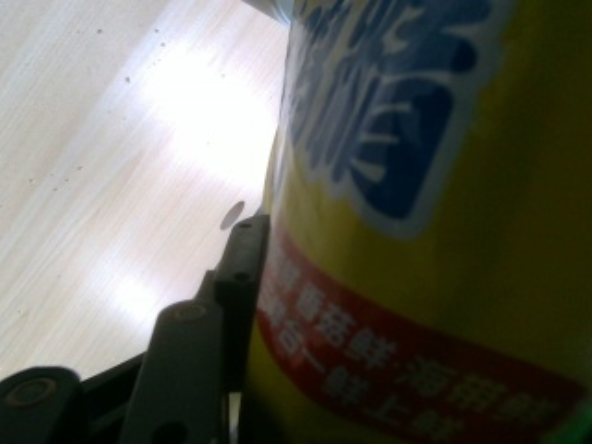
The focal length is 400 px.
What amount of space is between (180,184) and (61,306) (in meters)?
0.146

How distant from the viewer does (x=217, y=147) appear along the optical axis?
395mm

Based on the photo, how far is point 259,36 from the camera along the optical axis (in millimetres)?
332

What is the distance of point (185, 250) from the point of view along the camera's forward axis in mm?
473

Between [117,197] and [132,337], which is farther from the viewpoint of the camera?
[132,337]

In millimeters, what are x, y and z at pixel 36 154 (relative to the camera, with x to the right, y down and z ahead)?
(-143, -37, 217)

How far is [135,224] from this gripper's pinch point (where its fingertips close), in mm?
288

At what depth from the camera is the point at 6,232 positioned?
236mm

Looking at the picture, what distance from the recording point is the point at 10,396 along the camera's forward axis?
60mm

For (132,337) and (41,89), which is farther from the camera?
(132,337)

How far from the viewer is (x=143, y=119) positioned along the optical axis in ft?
0.906

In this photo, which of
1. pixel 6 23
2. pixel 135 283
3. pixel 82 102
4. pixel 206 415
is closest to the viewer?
pixel 206 415

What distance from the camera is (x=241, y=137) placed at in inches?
16.65

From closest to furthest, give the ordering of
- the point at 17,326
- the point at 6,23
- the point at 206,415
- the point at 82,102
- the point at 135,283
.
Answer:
the point at 206,415 < the point at 6,23 < the point at 82,102 < the point at 17,326 < the point at 135,283

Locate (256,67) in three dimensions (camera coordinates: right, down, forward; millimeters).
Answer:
(-36, -138, 358)

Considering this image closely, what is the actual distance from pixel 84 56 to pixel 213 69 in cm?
11.9

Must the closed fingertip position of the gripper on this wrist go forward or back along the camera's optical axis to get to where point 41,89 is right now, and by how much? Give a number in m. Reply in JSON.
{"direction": "forward", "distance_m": 0.082}

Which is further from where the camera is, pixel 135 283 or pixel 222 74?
pixel 135 283

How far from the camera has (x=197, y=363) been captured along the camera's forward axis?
0.066 m

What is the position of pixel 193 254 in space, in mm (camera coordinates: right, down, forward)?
(-128, 40, 498)

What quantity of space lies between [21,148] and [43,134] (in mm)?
14

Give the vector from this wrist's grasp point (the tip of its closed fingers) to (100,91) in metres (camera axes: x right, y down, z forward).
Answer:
(-0.118, -0.081, 0.115)

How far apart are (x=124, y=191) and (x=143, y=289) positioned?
143 mm

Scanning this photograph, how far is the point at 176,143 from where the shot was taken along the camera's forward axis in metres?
0.332

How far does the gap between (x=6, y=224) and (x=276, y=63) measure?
0.266 m

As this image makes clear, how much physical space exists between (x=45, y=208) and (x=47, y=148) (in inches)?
1.90

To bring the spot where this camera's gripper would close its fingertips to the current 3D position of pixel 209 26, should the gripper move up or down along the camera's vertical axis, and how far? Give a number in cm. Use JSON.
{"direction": "up", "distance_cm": 13.9}
